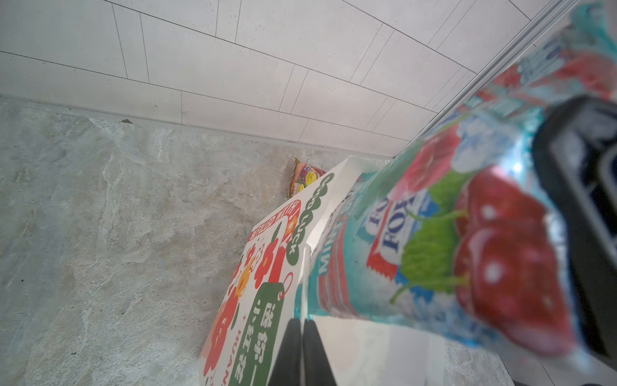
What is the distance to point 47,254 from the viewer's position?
0.315 metres

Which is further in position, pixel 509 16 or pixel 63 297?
pixel 509 16

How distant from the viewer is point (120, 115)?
1.601 feet

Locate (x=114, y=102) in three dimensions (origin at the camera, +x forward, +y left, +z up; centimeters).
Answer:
(47.2, 40.3, 21.2)

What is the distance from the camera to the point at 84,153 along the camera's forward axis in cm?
40.6

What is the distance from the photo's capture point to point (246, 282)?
20.9 cm

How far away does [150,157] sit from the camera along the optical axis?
0.454 metres

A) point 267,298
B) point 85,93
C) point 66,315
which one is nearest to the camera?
point 267,298

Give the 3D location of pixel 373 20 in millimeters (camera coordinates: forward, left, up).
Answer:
(463, -162, 373)

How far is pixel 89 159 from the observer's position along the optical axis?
0.404 meters

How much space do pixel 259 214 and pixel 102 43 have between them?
1.334ft

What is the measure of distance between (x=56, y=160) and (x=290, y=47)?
0.486m

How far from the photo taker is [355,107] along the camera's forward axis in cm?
64.0

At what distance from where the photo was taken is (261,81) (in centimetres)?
51.2

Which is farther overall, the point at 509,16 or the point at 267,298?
the point at 509,16

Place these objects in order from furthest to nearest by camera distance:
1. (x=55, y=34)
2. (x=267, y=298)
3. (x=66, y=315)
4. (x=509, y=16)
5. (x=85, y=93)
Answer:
(x=509, y=16)
(x=85, y=93)
(x=55, y=34)
(x=66, y=315)
(x=267, y=298)

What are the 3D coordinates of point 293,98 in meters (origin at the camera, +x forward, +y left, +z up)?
(0.569, 0.014, 0.266)

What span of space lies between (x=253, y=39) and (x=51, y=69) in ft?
1.229

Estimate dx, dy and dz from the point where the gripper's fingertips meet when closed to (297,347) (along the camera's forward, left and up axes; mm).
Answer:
(-23, -1, 7)

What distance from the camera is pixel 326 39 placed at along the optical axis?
47.2cm

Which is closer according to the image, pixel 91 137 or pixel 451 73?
pixel 91 137

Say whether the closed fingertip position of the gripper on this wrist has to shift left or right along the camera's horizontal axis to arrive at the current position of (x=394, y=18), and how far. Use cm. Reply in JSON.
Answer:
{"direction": "right", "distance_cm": 21.0}

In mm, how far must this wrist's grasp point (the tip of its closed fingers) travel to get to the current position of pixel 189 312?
327

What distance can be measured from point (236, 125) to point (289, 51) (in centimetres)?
22.4

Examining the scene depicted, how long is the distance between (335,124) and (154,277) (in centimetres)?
59.2

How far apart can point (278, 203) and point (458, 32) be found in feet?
1.940

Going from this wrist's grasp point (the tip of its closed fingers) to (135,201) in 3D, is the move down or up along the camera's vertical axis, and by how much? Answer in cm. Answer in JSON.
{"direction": "up", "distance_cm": 5.9}
